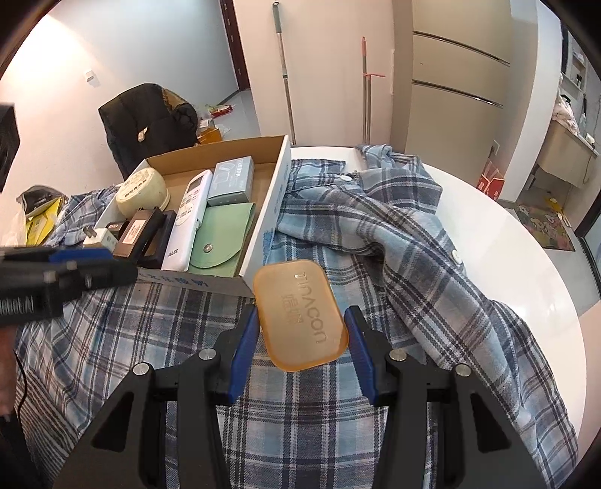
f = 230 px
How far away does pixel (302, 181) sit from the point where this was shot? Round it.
24 centimeters

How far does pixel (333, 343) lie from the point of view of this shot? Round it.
10 centimeters

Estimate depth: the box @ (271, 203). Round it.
19 centimeters

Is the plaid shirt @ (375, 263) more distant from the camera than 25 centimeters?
No

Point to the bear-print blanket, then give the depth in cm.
No bear-print blanket in view, so I can't say.

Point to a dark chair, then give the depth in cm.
(142, 120), 99 centimeters

